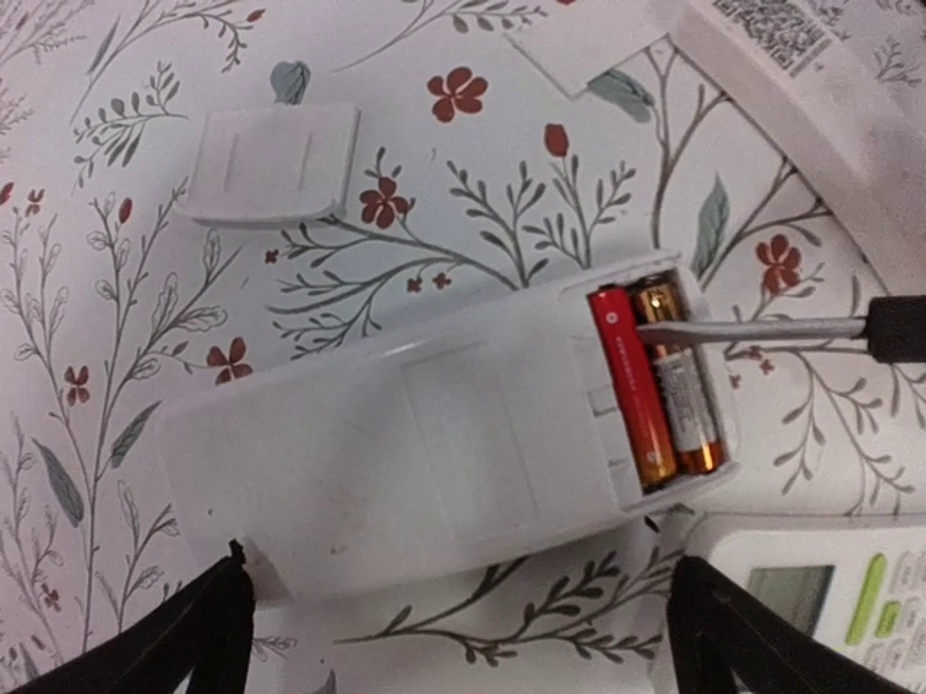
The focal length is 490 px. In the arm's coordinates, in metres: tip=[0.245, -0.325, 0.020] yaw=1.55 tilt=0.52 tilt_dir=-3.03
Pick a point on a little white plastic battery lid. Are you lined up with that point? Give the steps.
Little white plastic battery lid: at (271, 165)
Where the gripper would land: (461, 588)
Offset right in the image: about -0.052 m
Offset up in the image: about 0.100 m
Image right, in the arm's axes = (cos(yaw), sin(yaw)) = (cos(1.55), sin(1.55)) = (0.021, 1.000)
Image up, in the arm's axes = (-sin(yaw), cos(yaw)) = (-1.000, 0.021)
Move = offset right * image right + offset up * image up = -0.052 * (0.021, 1.000) + 0.100 * (-1.000, 0.021) = (-0.101, -0.050) m
Goal = tip + move = (0.245, -0.325) + (-0.101, -0.050) = (0.144, -0.375) m
Length of the move = sqrt((-0.101)^2 + (-0.050)^2) = 0.113 m
Lined up (within 0.02 m)? 0.113 >= 0.02, so no
